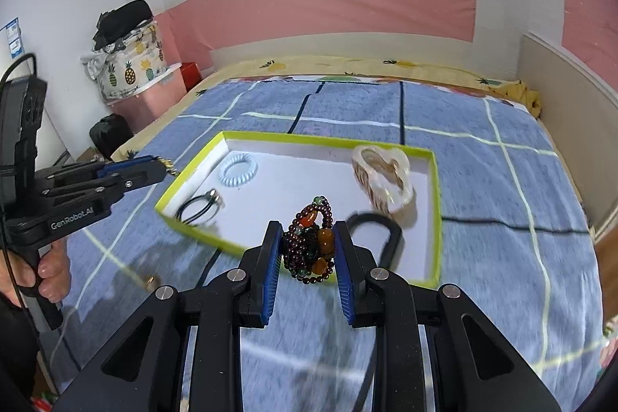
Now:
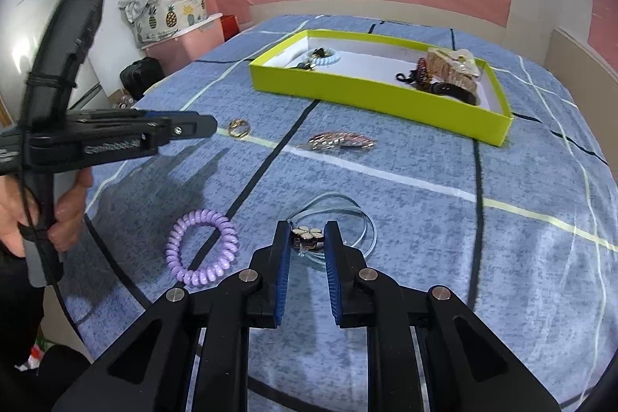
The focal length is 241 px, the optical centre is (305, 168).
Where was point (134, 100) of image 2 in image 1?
[105, 159]
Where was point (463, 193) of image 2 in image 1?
[351, 370]
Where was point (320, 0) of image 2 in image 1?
[276, 39]
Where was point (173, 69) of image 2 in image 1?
[138, 126]
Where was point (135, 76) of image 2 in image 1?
[102, 135]
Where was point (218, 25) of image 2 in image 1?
[178, 76]
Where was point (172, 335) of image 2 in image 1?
on the gripper
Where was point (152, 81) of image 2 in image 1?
[118, 141]
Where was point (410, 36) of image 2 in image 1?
[348, 107]
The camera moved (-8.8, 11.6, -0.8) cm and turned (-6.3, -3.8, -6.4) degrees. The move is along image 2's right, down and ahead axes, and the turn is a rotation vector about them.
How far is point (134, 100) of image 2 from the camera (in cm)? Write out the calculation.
Match in image 1: (105, 159)
Lens distortion: too large to triangulate
Estimated depth ≈ 124.2 cm
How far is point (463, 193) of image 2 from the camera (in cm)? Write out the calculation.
Match in image 1: (351, 370)
Lens distortion: too large to triangulate
Estimated depth ≈ 14.6 cm
